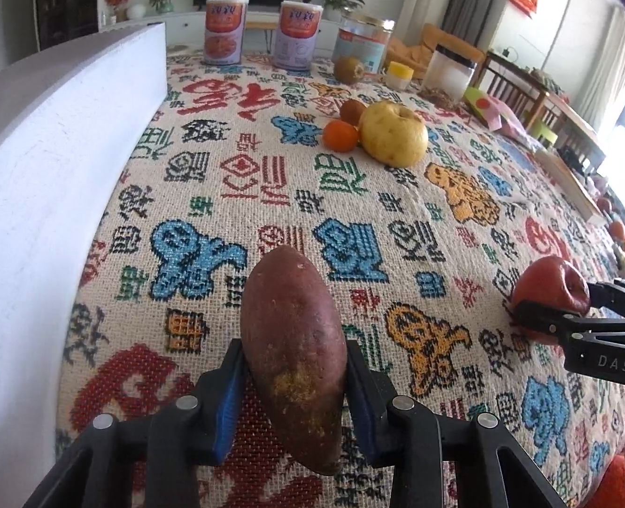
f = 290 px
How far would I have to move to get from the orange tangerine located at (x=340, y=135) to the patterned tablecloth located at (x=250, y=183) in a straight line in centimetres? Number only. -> 9.9
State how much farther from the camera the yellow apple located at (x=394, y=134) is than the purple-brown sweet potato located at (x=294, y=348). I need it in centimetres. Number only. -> 13.9
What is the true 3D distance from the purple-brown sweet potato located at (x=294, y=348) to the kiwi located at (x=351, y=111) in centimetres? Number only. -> 27.7
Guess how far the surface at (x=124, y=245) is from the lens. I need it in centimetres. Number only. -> 15.2
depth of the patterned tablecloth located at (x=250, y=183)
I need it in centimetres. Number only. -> 20.7
